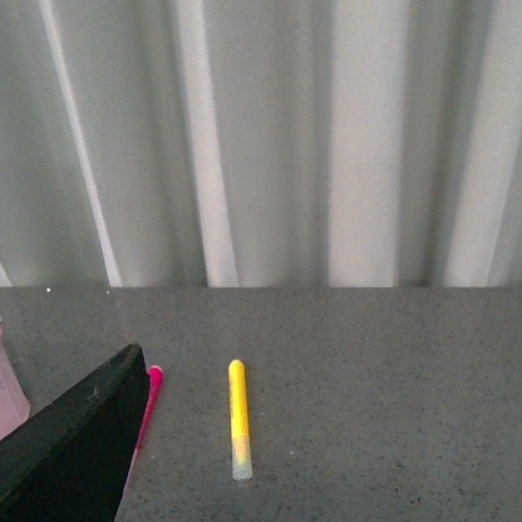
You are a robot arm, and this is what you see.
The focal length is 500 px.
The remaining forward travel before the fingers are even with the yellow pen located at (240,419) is 23.4 cm.
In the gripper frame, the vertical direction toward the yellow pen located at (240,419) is down.
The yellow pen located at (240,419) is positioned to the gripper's left.
